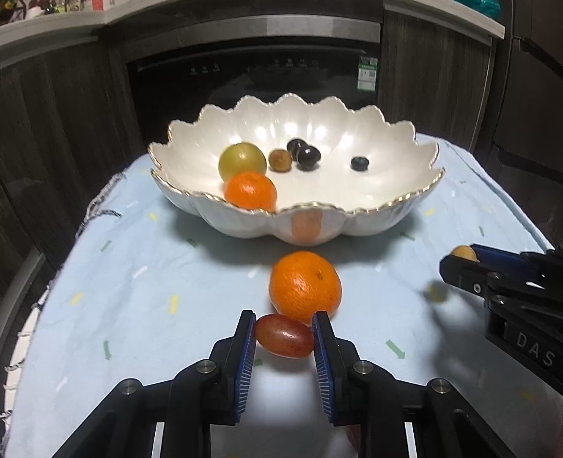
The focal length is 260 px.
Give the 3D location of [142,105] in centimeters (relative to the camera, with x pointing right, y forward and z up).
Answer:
(-34.0, 52.4, 31.4)

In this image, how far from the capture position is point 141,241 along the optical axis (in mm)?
214

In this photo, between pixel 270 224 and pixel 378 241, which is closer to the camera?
pixel 270 224

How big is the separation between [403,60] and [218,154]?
0.48 metres

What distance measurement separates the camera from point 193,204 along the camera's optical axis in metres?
0.16

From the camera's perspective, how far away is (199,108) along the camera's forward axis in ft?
1.79

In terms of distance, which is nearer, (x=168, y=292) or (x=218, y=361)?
(x=218, y=361)

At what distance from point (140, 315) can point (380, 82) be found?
618 mm

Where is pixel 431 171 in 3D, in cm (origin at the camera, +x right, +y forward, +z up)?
(12.9, 19.4, 5.3)

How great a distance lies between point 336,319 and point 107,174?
59.8cm

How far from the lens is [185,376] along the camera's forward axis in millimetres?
65

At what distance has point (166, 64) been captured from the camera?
0.46 m

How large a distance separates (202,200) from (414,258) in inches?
6.63

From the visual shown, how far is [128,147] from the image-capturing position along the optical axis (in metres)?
0.58

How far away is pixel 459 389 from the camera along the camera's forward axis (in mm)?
108

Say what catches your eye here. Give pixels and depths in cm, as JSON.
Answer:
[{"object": "red grape", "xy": [285, 336], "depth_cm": 10.2}, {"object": "larger orange", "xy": [305, 285], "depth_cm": 13.8}]

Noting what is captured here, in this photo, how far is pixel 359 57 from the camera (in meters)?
0.46

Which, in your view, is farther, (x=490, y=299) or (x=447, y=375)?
(x=447, y=375)
